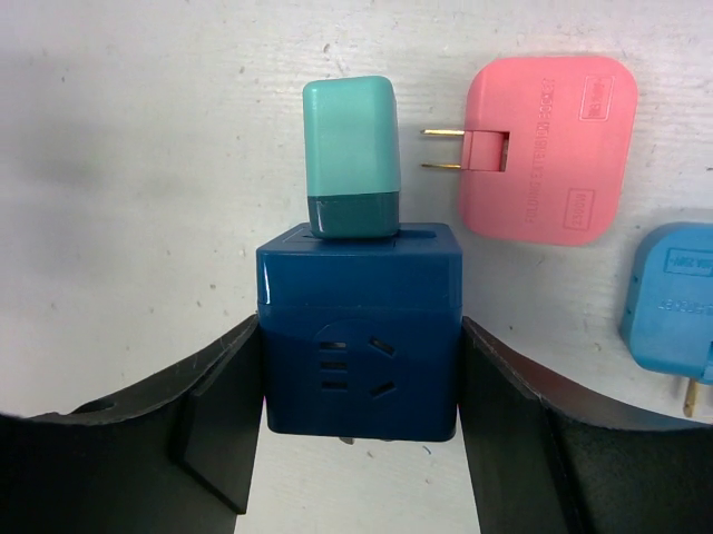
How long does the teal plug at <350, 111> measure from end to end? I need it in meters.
Around 0.043 m, longest side.

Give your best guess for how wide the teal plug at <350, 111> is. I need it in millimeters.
I'd put it at 26 mm.

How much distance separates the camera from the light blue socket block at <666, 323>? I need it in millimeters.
Approximately 154 mm.

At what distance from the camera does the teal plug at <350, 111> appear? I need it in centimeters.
That's 11.8 cm.

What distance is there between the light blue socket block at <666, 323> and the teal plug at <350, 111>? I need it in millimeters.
Around 132 mm, point to point.

